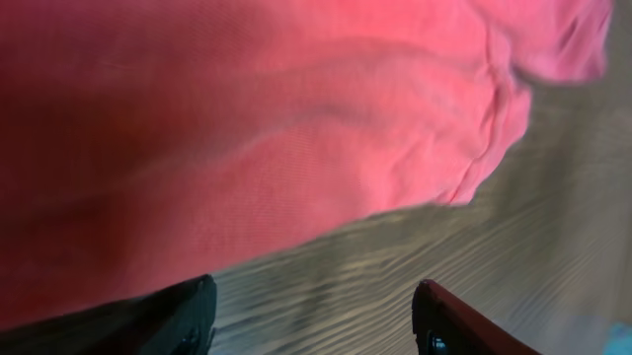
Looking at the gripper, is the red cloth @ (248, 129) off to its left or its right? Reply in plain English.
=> That's left.
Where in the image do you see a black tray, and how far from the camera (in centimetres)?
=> I can't see the black tray here.
